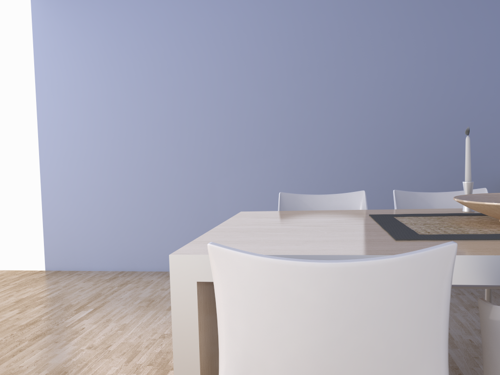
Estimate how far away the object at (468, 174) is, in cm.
177.2
